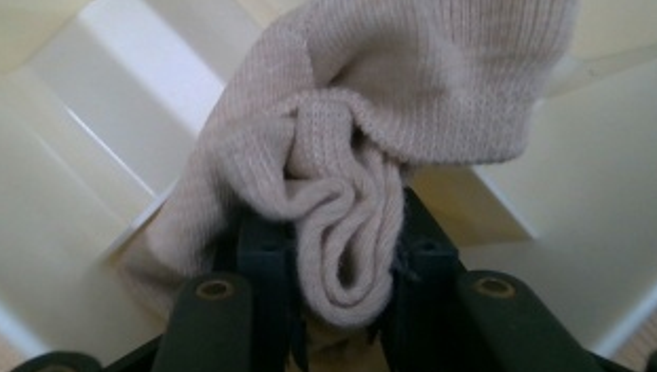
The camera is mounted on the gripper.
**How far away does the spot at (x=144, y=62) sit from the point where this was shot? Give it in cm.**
12.4 centimetres

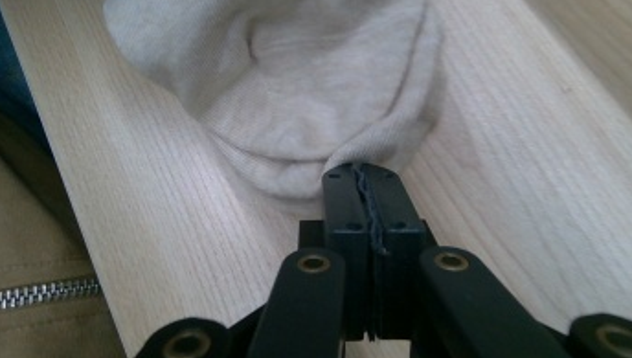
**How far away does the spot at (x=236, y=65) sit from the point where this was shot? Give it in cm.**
11.5 centimetres

